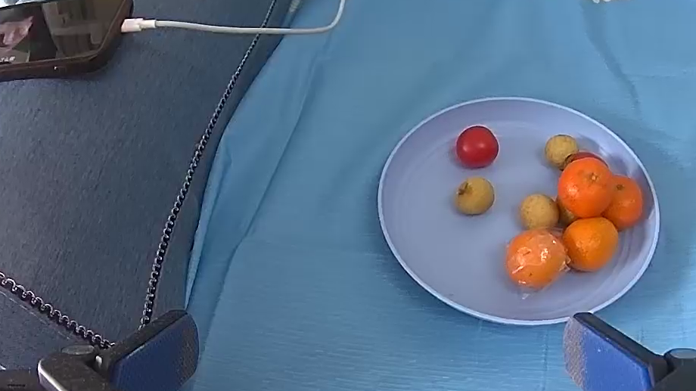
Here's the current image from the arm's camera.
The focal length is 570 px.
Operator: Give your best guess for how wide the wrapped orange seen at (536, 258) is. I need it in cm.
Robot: Maybe 3.9cm.
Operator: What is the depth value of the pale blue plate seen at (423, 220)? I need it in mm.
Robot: 389mm from the camera.
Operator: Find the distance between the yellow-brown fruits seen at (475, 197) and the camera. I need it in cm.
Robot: It's 38.0cm away.
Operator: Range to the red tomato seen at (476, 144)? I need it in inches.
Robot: Estimated at 16.1in.
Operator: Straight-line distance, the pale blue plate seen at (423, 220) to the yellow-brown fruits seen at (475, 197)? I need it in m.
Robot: Best guess: 0.040m.
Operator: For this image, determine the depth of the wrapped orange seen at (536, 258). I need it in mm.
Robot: It's roughly 330mm from the lens.
